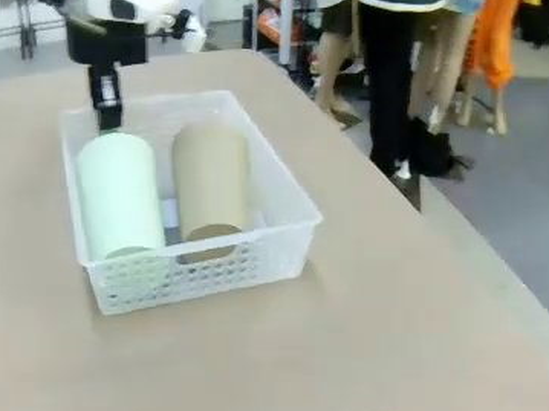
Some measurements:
Seen from the camera, the tan cup at pixel (211, 174) lies further off than the bare table at pixel (220, 396) by about 0.112 m.
The straight-line distance between the mint cup at pixel (118, 190) and the tan cup at pixel (211, 174) is 0.088 m.
In terms of distance to the camera, between the mint cup at pixel (118, 190) and pixel (536, 29) the larger belongs to pixel (536, 29).
In this image, pixel (537, 187) is behind pixel (406, 251) by roughly 1.881 m.
The estimated depth of the basket at pixel (188, 277) from the camera is 0.475 m.
